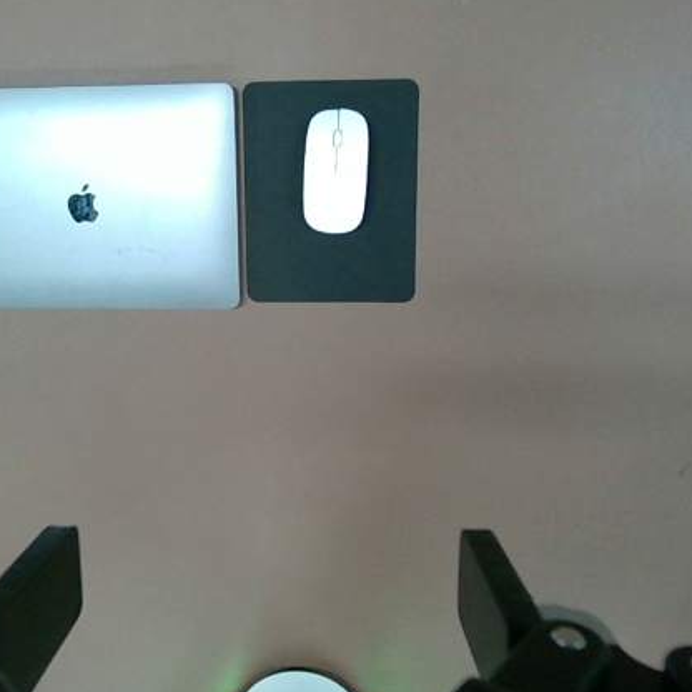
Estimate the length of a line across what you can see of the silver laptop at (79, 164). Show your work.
True size ≈ 21.1 cm
Edge pixels: (78, 86), (83, 306)
Size in pixels = √((83 - 78)² + (306 - 86)²) = 220 px
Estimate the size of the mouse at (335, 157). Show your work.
True size ≈ 11.5 cm
Edge pixels: (332, 233), (338, 109)
Size in pixels = √((338 - 332)² + (233 - 109)²) = 124 px
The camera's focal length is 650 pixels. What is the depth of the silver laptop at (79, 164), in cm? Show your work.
Depth = focal length × true size / size in pixels = 650 × 21.1 / 220 = 62.3 cm
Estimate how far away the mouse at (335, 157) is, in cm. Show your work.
Depth = focal length × true size / size in pixels = 650 × 11.5 / 124 = 60.3 cm
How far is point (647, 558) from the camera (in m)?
0.673
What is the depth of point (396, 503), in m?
0.675
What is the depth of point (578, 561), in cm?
67.8
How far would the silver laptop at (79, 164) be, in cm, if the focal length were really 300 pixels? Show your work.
Depth = focal length × true size / size in pixels = 300 × 21.1 / 220 = 28.8 cm
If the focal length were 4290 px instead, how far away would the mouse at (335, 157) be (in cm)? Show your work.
Depth = focal length × true size / size in pixels = 4290 × 11.5 / 124 = 397.9 cm
